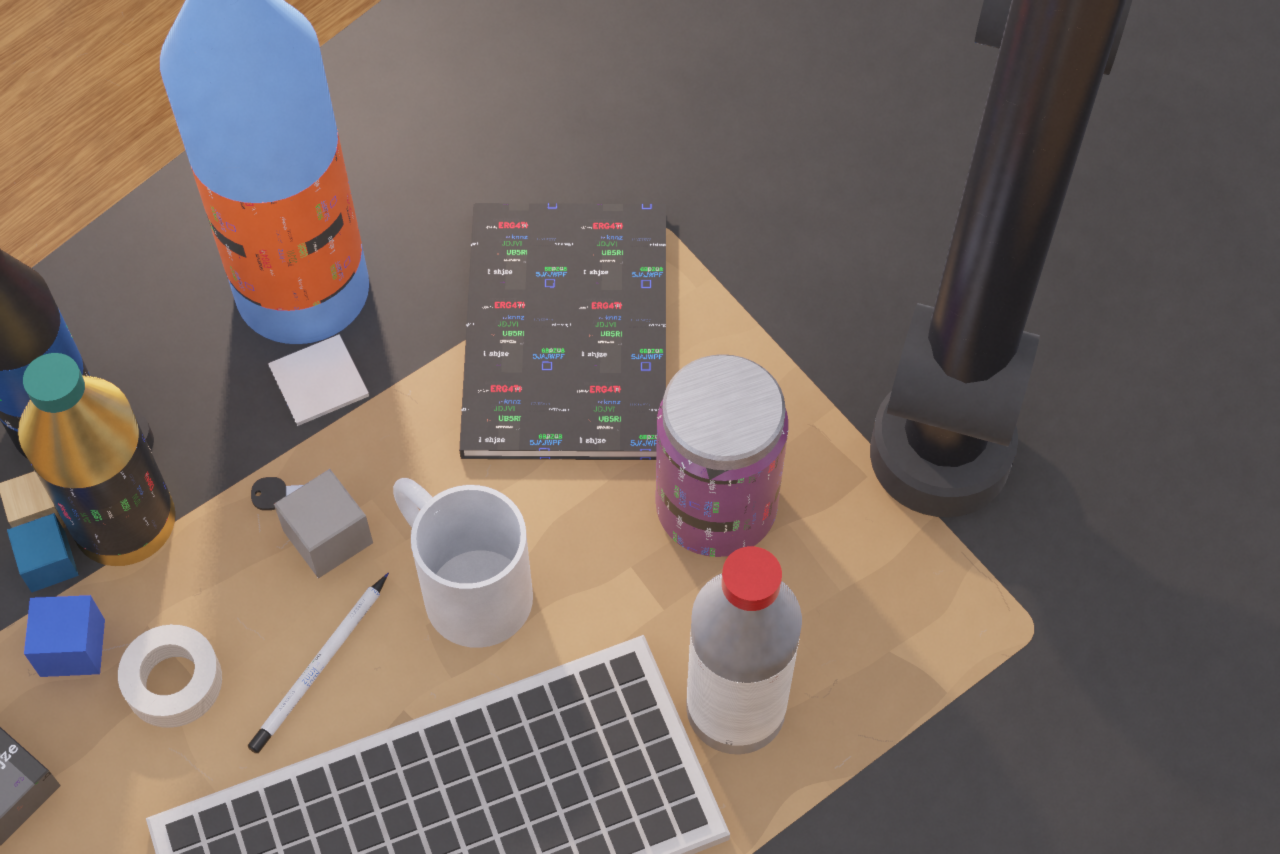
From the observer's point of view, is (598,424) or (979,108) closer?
(598,424)

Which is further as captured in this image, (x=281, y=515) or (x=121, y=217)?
(x=121, y=217)

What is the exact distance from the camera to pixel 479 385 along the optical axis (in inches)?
48.85

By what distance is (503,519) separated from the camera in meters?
1.144

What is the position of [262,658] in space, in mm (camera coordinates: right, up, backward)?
(-223, -137, -1163)

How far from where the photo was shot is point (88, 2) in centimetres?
234.1

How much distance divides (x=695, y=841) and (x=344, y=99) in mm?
584

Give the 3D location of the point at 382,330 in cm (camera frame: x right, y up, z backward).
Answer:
(-16.7, 6.3, -127.5)

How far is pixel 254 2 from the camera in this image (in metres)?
1.043

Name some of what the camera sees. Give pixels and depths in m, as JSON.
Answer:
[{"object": "pen", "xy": [316, 667], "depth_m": 1.152}]

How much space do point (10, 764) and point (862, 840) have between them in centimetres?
48.1

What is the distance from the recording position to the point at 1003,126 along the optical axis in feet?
3.182

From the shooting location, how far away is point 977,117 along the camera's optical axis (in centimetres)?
136.1

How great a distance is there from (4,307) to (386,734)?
1.053 ft

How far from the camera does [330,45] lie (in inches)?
54.79

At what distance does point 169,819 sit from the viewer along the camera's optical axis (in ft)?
3.611

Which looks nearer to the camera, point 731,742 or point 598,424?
point 731,742

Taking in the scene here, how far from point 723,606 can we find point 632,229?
0.371 m
